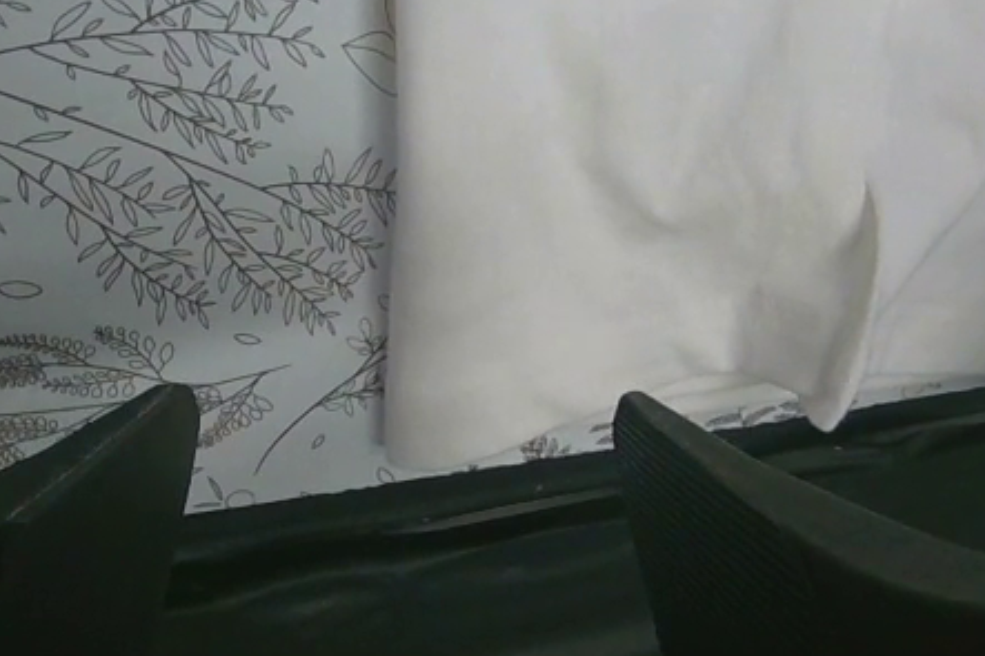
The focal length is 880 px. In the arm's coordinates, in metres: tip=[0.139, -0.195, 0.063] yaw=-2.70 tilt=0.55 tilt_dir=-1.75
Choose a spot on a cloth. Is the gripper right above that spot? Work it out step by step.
Cloth: at (765, 74)
Spot straight below the gripper: (324, 296)
Gap right in the picture ~ 0.106 m
Gap up in the picture ~ 0.043 m
Picture right, in the arm's axes = (cos(yaw), sin(yaw)) = (cos(-2.70), sin(-2.70)) = (-0.904, -0.427)
Picture up, in the arm's axes = (-sin(yaw), cos(yaw)) = (0.427, -0.904)
Move = gap right * picture right + gap up * picture up = 0.106 * (-0.904, -0.427) + 0.043 * (0.427, -0.904) = (-0.077, -0.084) m
Goal = tip + move = (0.139, -0.195) + (-0.077, -0.084) = (0.062, -0.279) m
Length of the move = sqrt((-0.077)**2 + (-0.084)**2) = 0.114 m
Lined up (within 0.02 m)? 0.114 >= 0.02, so no
